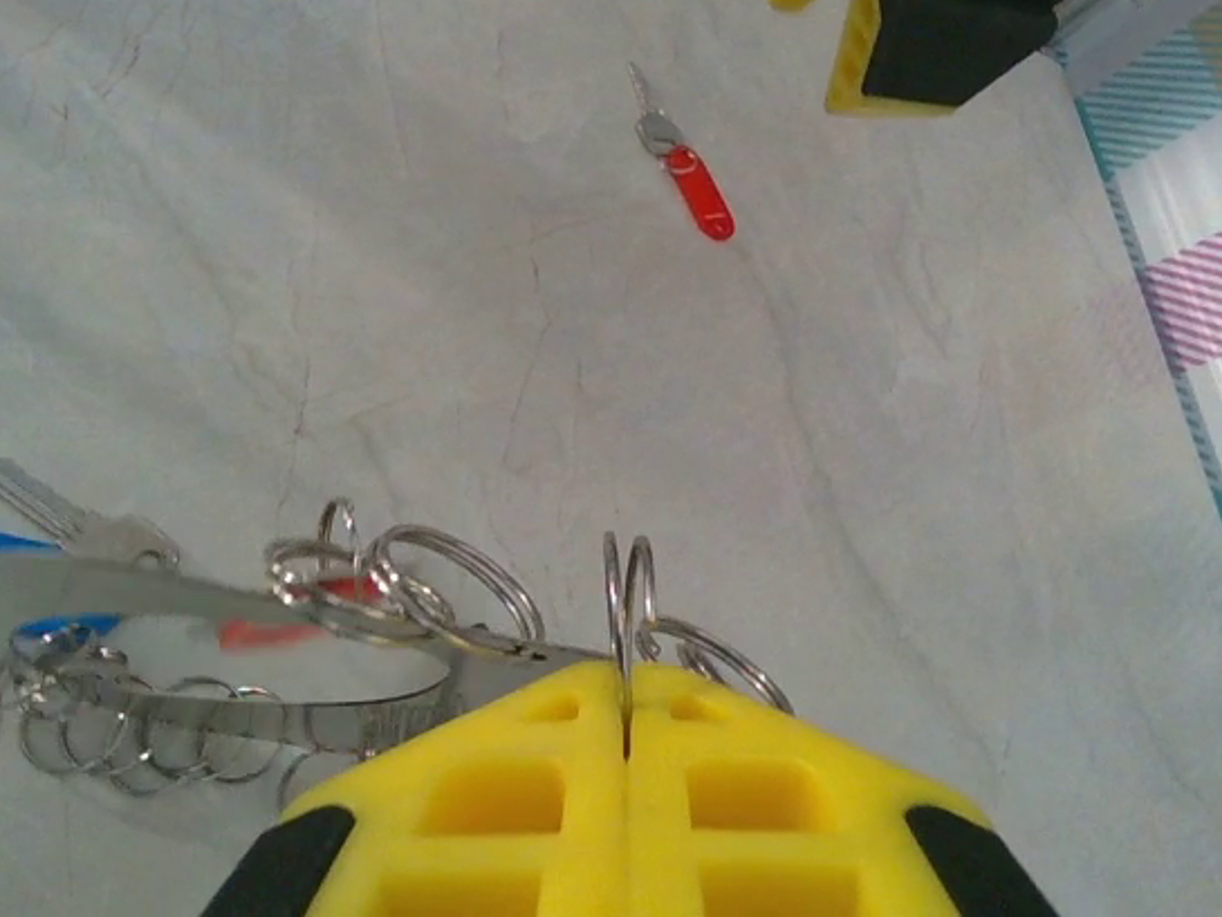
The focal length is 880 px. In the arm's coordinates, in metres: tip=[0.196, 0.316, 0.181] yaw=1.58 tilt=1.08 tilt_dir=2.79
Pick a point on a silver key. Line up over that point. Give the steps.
Silver key: pixel (133, 541)
Spot straight below the gripper: (251, 804)
Offset right in the picture ≈ -0.041 m
Offset up in the picture ≈ 0.060 m
Picture right, in the arm's axes = (cos(yaw), sin(yaw)) = (cos(1.58), sin(1.58)) = (-0.009, 1.000)
Picture up, in the arm's axes = (-sin(yaw), cos(yaw)) = (-1.000, -0.009)
Move = offset right × picture right + offset up × picture up = -0.041 × (-0.009, 1.000) + 0.060 × (-1.000, -0.009) = (-0.060, -0.042) m
Goal = tip + move = (0.196, 0.316) + (-0.060, -0.042) = (0.136, 0.274) m
Length of the move = √((-0.060)² + (-0.042)²) = 0.073 m
Lined up before moving (within 0.02 m)? 0.073 ≥ 0.02, so no
